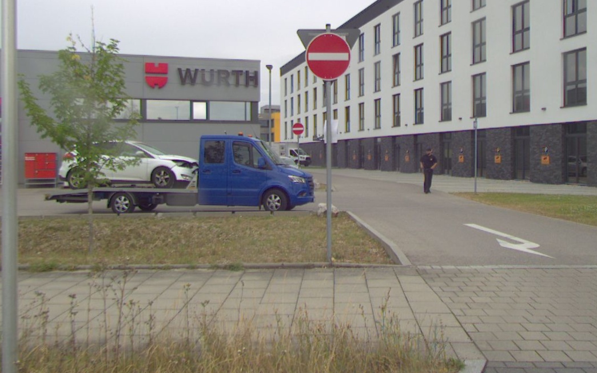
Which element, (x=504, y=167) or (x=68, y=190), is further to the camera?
(x=504, y=167)

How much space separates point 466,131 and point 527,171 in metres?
6.11

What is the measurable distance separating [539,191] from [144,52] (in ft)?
67.5

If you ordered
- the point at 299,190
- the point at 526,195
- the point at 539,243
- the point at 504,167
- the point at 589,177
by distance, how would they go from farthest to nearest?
the point at 504,167 → the point at 589,177 → the point at 526,195 → the point at 299,190 → the point at 539,243

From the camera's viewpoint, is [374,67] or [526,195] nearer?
[526,195]

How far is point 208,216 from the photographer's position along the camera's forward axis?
51.3ft

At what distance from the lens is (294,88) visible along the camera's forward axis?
260 ft

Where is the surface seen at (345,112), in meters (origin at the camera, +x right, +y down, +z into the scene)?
(4.86, -7.32, 58.09)

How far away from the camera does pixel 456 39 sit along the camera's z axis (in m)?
35.9

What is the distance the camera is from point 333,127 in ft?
204

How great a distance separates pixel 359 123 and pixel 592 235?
149 ft

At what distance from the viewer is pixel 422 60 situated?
135ft

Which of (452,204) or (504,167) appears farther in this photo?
(504,167)

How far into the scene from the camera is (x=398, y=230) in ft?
34.7

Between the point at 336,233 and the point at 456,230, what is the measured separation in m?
2.23

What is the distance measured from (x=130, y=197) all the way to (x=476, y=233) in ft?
35.3

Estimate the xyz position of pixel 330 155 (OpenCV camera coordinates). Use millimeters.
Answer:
(3597, -3318, 63402)

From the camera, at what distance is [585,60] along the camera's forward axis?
25581 millimetres

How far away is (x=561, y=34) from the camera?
1036 inches

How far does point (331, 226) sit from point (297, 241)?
2205mm

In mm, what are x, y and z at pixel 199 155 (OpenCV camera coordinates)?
(-2832, -870, 16573)

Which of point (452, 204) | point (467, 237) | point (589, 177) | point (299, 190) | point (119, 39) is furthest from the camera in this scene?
point (589, 177)

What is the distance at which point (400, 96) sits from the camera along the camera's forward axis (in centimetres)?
4525
